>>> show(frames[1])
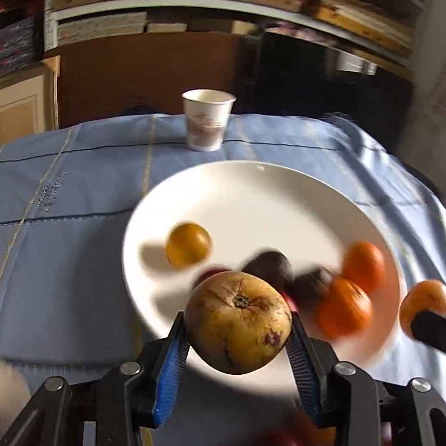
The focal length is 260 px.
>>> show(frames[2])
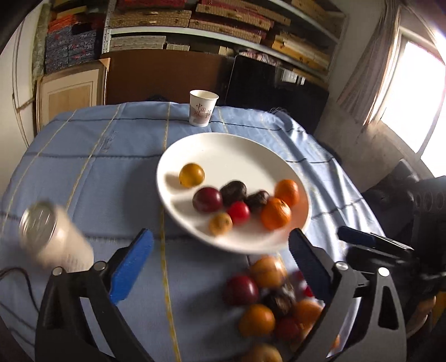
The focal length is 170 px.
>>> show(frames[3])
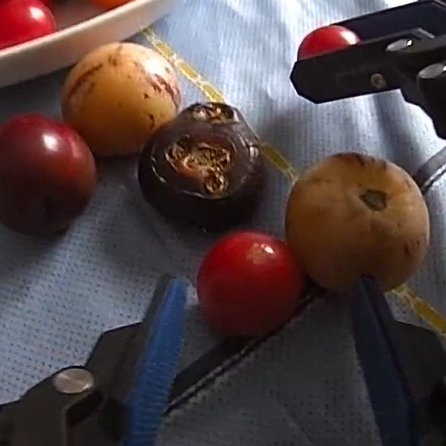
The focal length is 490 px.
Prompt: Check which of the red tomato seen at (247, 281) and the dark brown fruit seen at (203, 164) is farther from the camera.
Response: The farther one is the dark brown fruit.

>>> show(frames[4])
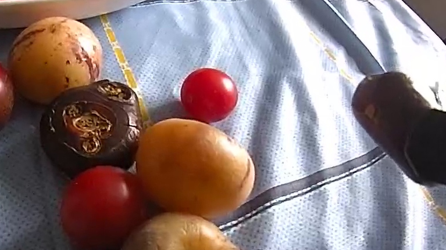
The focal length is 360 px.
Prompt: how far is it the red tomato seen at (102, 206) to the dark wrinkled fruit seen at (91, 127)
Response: Estimated: 3.7 centimeters.

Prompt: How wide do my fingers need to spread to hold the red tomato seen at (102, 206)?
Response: Maybe 3.1 centimeters.

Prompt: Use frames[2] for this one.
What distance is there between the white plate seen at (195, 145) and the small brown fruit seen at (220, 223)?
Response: Somewhere around 17.1 centimeters.

